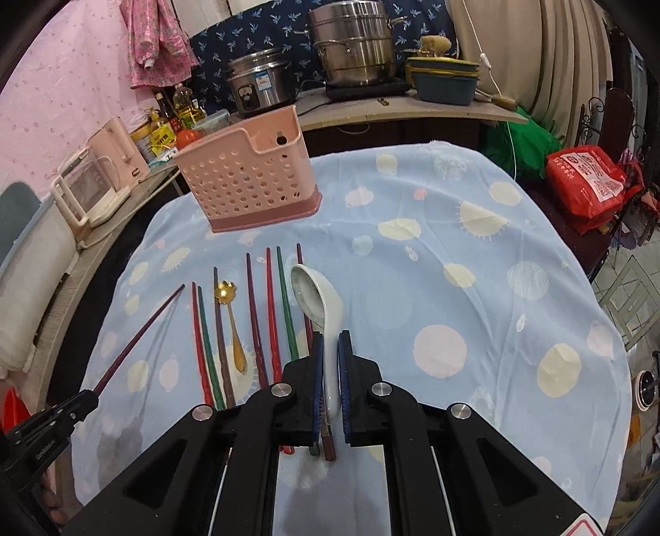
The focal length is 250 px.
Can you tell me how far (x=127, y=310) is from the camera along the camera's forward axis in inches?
12.33

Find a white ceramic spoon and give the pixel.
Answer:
(315, 297)

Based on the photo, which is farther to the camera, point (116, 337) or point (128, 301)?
point (128, 301)

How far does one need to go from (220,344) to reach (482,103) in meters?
0.935

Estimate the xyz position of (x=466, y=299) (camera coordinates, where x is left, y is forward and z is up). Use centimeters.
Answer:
(-12.1, 20.7, -2.0)

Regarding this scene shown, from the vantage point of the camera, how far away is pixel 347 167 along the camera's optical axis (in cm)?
38.6

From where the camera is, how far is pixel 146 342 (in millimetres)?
267

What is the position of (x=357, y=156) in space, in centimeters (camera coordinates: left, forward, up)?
(-4.3, 38.6, 19.8)

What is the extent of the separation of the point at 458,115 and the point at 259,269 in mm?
640

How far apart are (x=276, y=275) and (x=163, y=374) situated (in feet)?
0.600

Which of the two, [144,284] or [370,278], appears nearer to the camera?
[370,278]

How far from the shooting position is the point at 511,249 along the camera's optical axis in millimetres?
227

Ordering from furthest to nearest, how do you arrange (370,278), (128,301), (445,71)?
(445,71)
(128,301)
(370,278)

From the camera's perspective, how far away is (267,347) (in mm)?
234

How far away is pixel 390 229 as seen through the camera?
0.290 meters

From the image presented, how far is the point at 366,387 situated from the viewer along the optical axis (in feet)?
0.256

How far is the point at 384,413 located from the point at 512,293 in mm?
209

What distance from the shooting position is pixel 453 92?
52.3 cm
